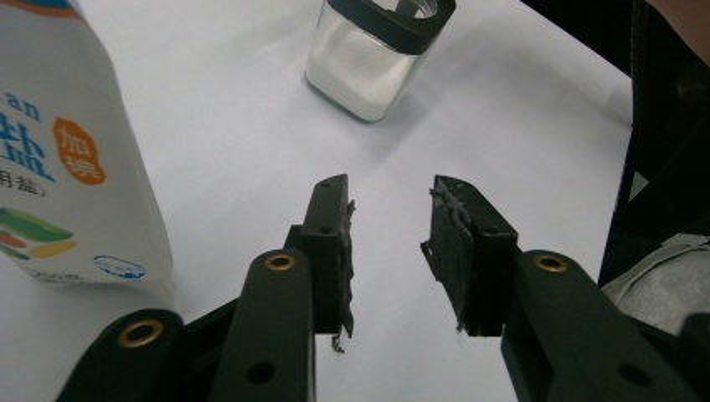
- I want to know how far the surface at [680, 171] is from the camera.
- 39.9 centimeters, roughly.
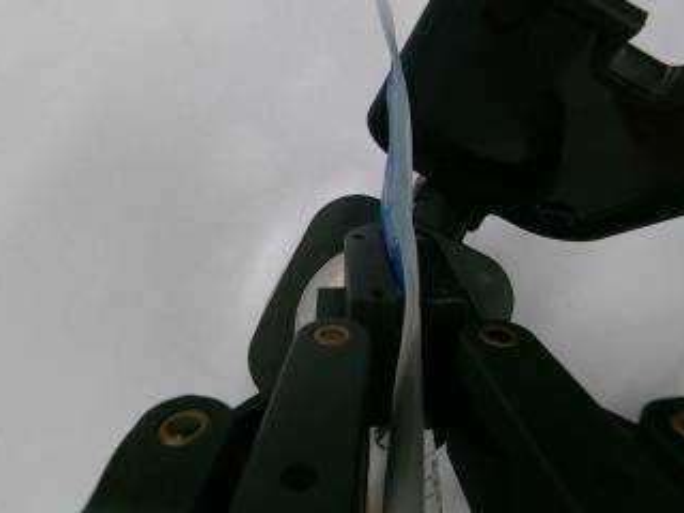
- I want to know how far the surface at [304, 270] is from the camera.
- 14.5 centimeters, roughly.
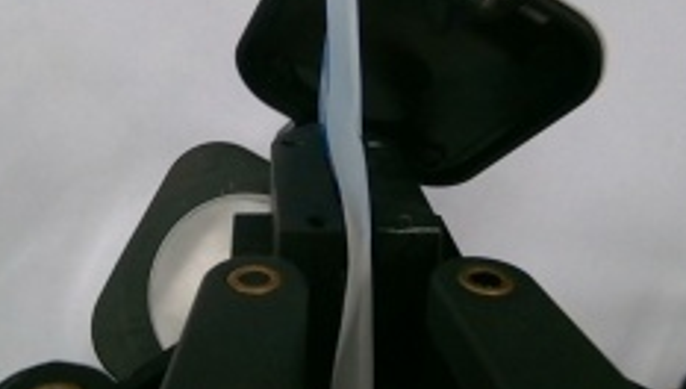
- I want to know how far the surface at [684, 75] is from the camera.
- 36.4 centimeters, roughly.
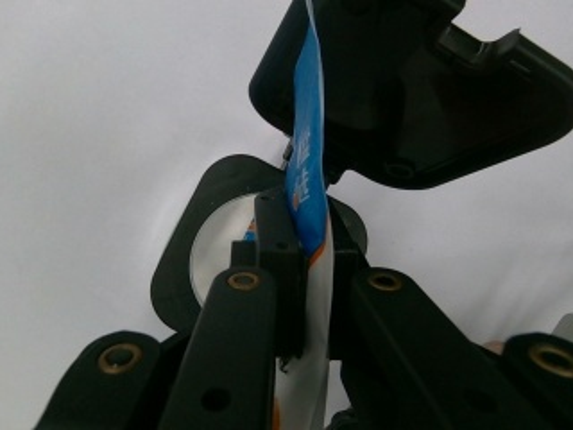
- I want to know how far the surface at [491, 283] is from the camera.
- 27.4 centimeters, roughly.
